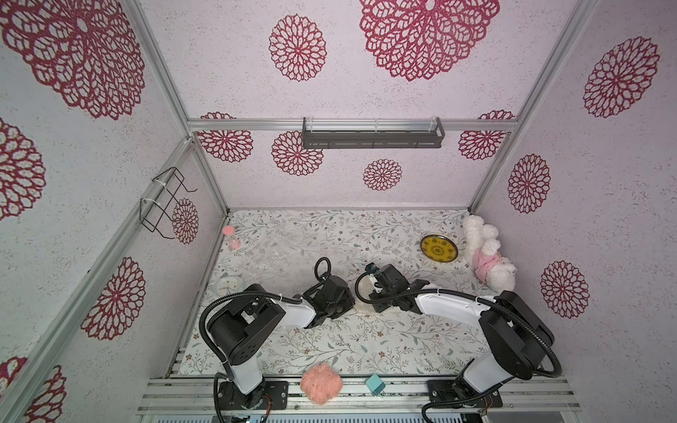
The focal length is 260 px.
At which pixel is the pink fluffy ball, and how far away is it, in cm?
(321, 383), 72.3 cm
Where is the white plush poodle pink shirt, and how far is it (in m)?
(483, 245), 0.938 m
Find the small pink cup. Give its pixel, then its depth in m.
(235, 243), 1.083 m
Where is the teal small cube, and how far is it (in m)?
(375, 384), 0.760 m
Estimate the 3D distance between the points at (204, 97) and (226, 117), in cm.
8.6
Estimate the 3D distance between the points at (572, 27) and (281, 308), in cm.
106.5
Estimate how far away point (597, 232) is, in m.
0.689
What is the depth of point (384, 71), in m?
0.824
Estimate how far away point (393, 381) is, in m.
0.785
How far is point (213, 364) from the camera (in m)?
0.809
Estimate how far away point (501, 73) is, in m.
0.835
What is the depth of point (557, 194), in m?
0.813
